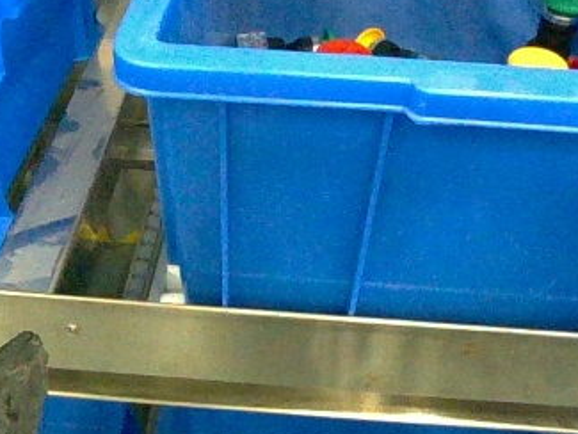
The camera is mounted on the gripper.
Which side edge, left or right, could the button crate at (415, 88) reach only after the longer sideways trip?
Left.
To slip past the button crate at (415, 88) without contact, should the gripper travel along the left or right part of the frame?
Left.
